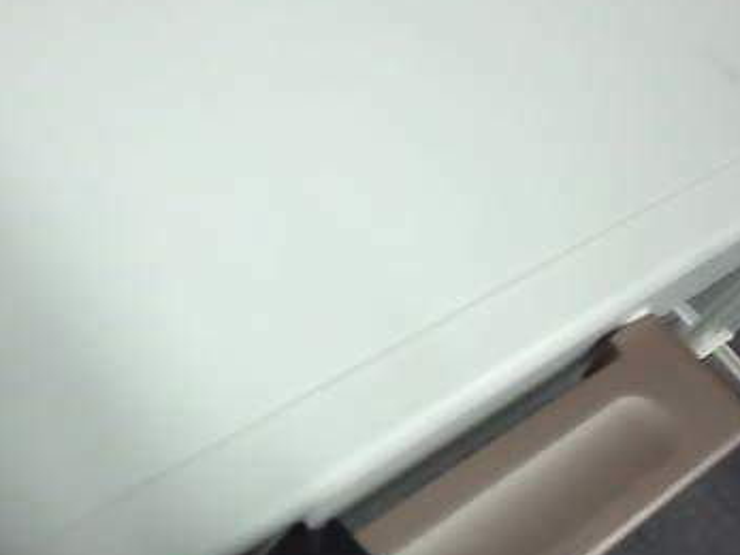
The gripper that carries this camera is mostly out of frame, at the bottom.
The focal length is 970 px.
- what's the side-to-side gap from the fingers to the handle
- My estimate is 3.6 centimetres right.
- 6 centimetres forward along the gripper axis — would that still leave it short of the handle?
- no
